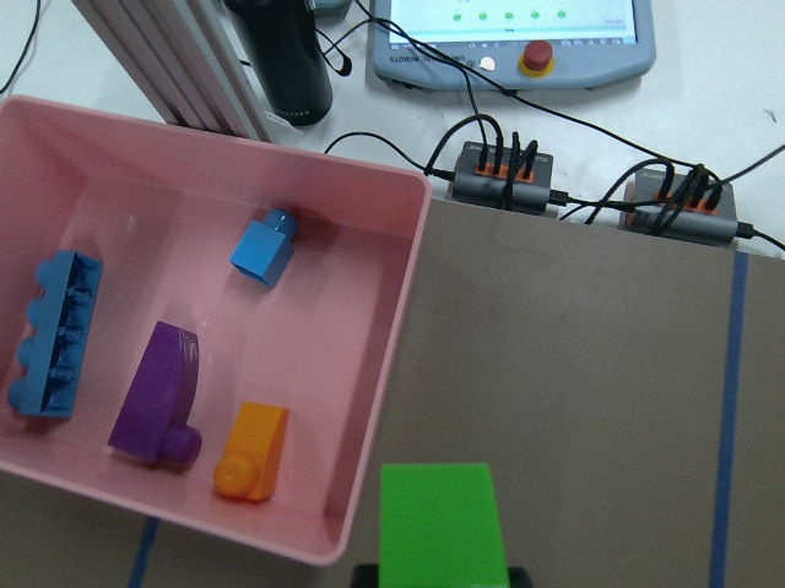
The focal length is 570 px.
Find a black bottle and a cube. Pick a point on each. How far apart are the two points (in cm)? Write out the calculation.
Black bottle: pixel (288, 60), depth: about 53.0 cm
Cube: pixel (442, 524), depth: about 15.3 cm
Difference in the image plane: about 30.1 cm
Depth difference = 53.0 - 15.3 = 37.7 cm
Distance = sqrt(difference in the image plane^2 + depth difference^2) = sqrt(30.1^2 + 37.7^2) = 48.2 cm
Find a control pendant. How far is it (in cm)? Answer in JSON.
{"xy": [516, 37], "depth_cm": 61.2}
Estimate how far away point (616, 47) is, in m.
0.60
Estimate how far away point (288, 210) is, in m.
0.47
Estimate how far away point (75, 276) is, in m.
0.46
